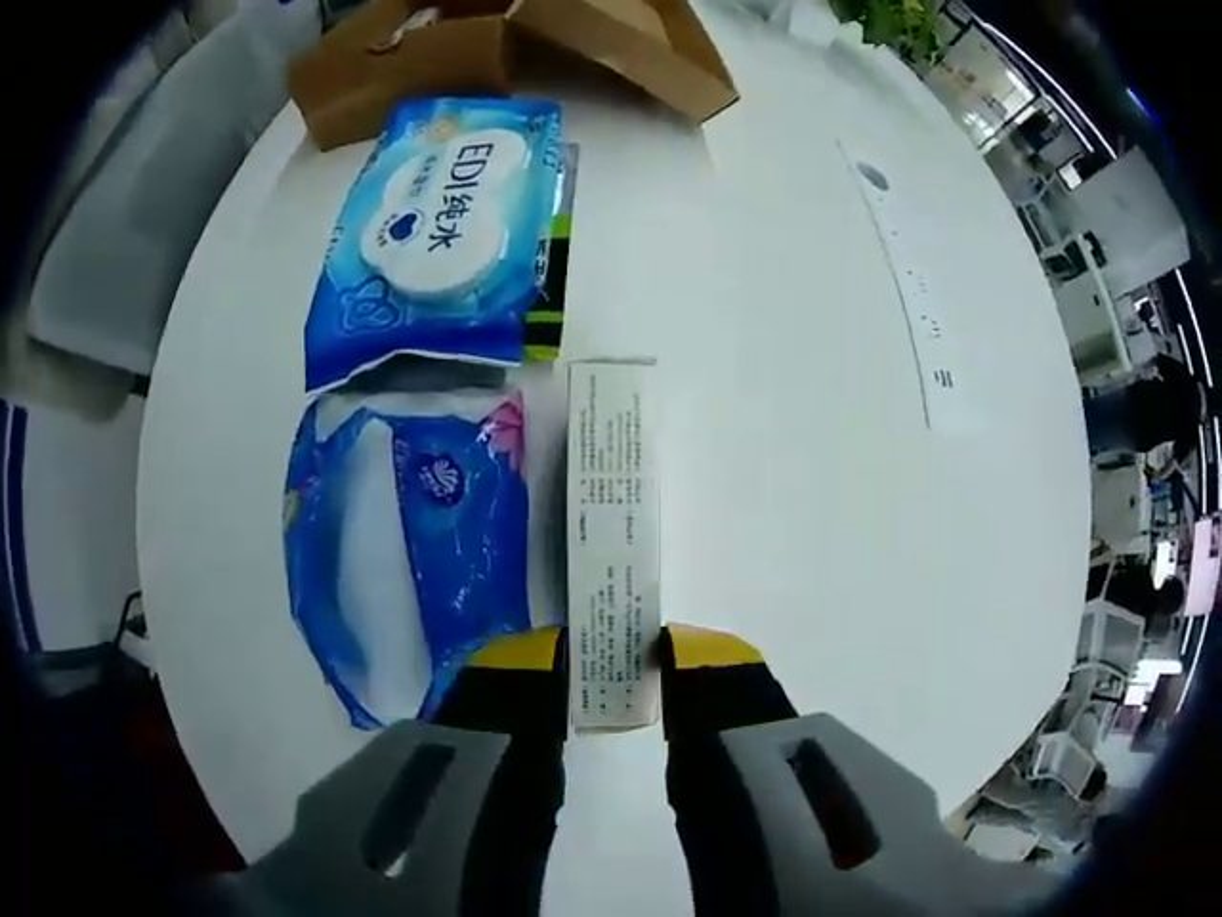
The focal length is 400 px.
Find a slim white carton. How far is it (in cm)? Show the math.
Pixel: (613, 516)
Edges: (568, 546), (659, 546)
Apparent size = 659 - 568 = 91 px
Actual size ≈ 2.7 cm
Depth = focal length × actual size / apparent size = 400 × 2.7 / 91 = 11.9 cm
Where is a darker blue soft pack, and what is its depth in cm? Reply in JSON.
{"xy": [401, 574], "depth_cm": 10.6}
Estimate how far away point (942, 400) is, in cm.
22.3
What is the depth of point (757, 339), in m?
0.201
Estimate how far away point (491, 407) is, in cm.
13.4
